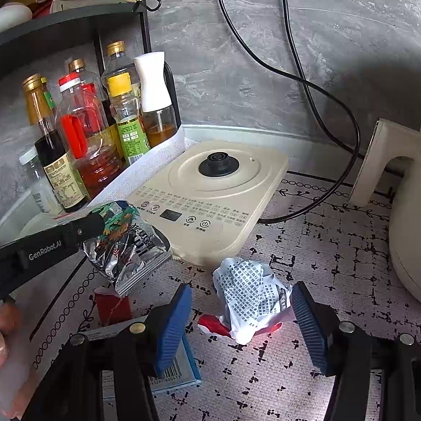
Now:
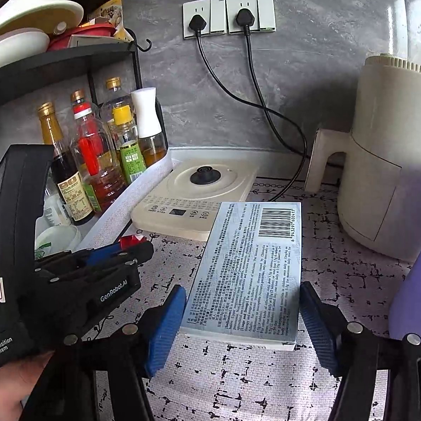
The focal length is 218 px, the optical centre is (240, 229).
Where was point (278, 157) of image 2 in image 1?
[318, 148]
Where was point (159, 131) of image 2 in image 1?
[168, 104]
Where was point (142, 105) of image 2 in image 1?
[146, 73]
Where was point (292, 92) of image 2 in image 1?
[341, 66]
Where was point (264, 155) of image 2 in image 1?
[299, 144]
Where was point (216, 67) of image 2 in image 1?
[242, 27]
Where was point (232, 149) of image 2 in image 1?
[259, 132]
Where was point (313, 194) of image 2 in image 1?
[358, 206]
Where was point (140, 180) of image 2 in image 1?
[139, 164]
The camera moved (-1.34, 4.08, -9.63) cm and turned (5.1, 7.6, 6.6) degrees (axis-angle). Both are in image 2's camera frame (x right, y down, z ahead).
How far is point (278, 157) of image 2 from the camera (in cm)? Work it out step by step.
In image 1: (318, 148)
Lens distortion: too large to triangulate
Estimated depth ≈ 42.2 cm
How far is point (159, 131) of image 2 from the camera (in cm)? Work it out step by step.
In image 1: (168, 104)
Lens distortion: too large to triangulate
Estimated depth ≈ 39.5 cm
